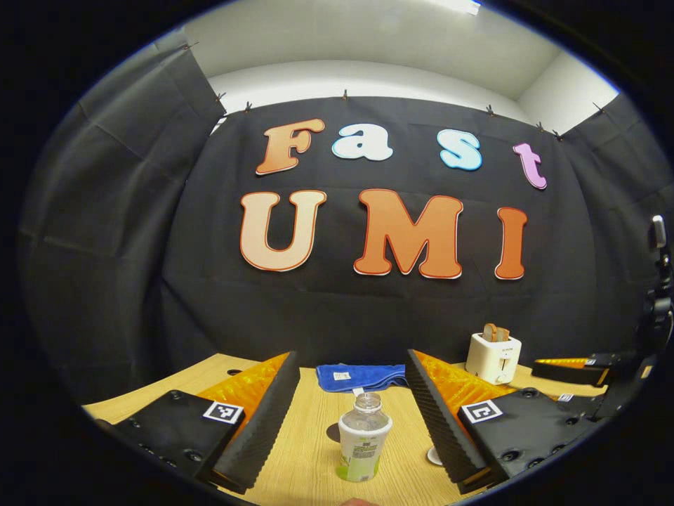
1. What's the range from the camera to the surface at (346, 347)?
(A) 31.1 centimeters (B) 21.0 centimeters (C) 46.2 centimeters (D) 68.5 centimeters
(D)
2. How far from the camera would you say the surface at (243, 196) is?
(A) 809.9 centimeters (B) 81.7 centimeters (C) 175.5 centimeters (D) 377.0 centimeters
(B)
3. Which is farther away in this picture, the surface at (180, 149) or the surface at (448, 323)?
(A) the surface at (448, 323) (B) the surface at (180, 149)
(B)
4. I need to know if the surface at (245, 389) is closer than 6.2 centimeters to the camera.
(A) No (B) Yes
(A)
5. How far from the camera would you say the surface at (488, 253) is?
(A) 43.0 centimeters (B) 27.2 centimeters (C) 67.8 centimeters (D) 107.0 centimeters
(C)
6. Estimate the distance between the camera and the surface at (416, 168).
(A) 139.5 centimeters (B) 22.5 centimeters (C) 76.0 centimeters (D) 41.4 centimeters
(C)
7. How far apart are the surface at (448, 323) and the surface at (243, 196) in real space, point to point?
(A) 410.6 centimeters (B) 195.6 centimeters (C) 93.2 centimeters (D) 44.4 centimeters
(C)
